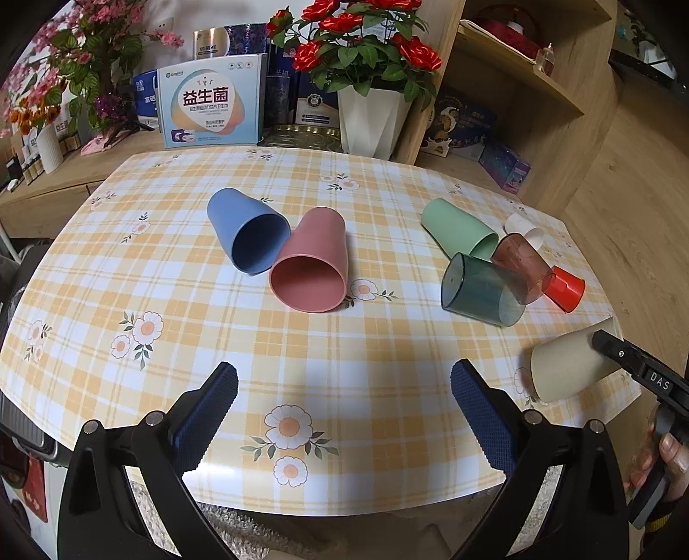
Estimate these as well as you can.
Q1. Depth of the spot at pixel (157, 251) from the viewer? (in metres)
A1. 0.276

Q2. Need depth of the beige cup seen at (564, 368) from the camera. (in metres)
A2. 0.185

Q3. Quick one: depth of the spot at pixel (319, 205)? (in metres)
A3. 0.381

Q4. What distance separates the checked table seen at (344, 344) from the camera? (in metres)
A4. 0.248

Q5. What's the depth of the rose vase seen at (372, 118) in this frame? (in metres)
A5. 0.459

